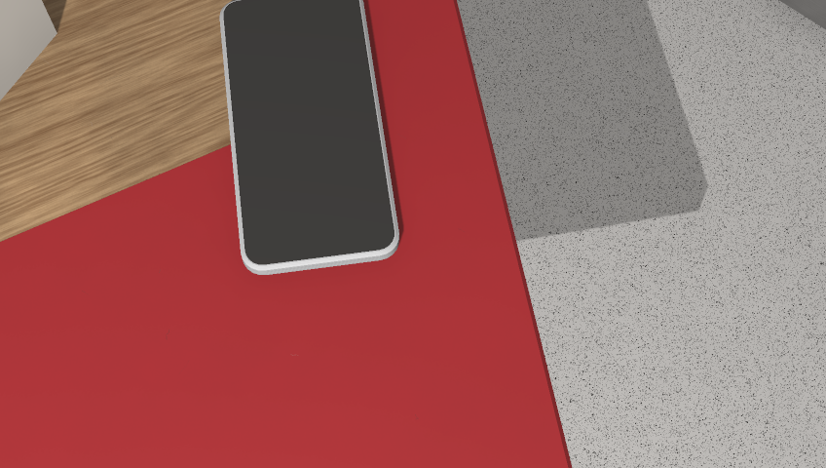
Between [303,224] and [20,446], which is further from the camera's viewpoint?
[303,224]

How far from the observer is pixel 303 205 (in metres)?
0.498

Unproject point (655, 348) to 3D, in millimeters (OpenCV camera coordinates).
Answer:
(291, 137, 1377)

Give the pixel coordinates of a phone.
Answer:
[306, 136]

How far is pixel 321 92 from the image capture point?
0.522 metres

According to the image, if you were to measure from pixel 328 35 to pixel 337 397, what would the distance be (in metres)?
0.172

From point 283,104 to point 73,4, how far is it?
0.398 ft

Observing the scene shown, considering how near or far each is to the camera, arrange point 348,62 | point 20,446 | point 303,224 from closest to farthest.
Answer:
1. point 20,446
2. point 303,224
3. point 348,62

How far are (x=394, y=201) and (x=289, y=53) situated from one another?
9.0 cm

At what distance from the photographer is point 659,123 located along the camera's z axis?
4.950ft

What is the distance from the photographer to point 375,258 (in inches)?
19.39

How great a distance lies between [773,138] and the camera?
1501 mm

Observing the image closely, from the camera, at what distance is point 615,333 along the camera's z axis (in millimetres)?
1384

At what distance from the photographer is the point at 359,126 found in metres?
0.515

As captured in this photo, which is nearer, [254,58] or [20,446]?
[20,446]

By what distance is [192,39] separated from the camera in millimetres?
544

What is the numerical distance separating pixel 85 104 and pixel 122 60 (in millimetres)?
28

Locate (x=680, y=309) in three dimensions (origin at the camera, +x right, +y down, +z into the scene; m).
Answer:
(0.326, 0.092, 1.398)
